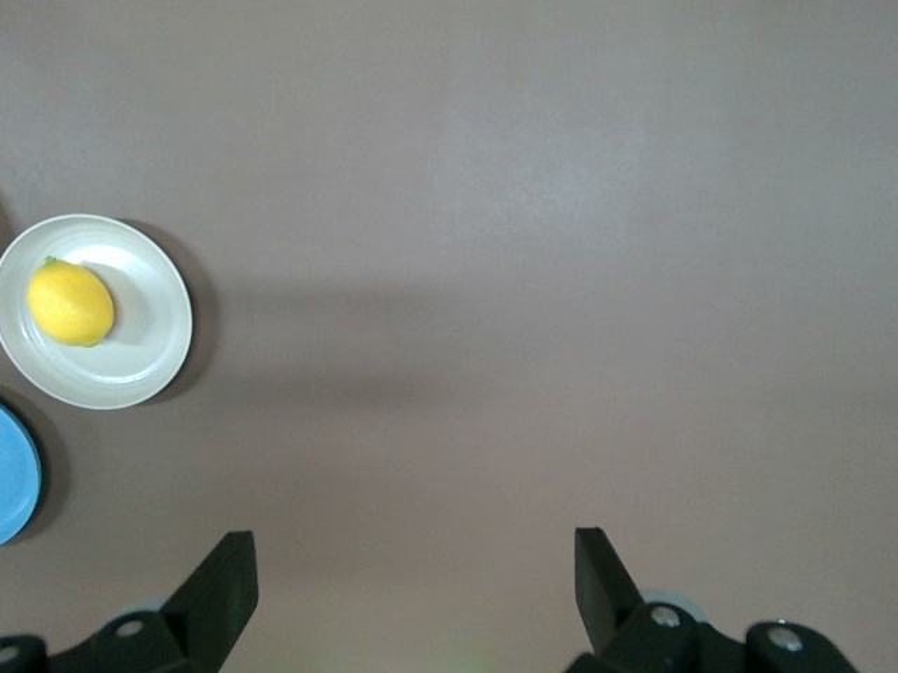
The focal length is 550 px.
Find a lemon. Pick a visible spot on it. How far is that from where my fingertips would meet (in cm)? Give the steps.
Where the fingertips would meet: pixel (416, 536), depth ≈ 16.4 cm
Lemon: pixel (70, 303), depth ≈ 50.2 cm
Ahead = object depth - fingertip depth = 50.2 - 16.4 = 33.8 cm
Right of the fingertips ≈ -34.5 cm
Down from the fingertips ≈ -9.3 cm
Total distance = sqrt(ahead^2 + right^2 + down^2) = sqrt(33.8^2 + (-34.5)^2 + (-9.3)^2) = 49.2 cm
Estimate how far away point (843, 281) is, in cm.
55.5
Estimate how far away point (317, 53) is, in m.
0.510
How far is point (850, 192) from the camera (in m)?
0.536
